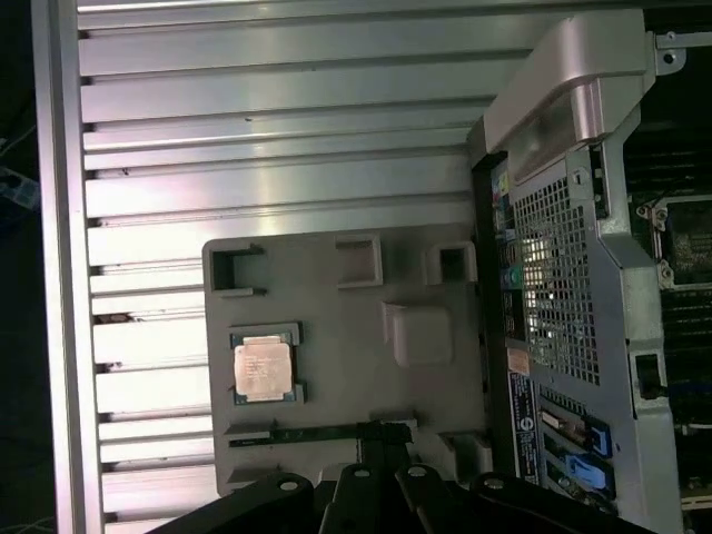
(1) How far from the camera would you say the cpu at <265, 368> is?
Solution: 33.7 centimetres
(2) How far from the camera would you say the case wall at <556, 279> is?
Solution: 25.6 centimetres
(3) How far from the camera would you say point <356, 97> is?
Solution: 36.9 centimetres
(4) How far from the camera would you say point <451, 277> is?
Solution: 34.6 centimetres
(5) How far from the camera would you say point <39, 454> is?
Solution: 114.7 centimetres
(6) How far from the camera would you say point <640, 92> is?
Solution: 20.2 centimetres
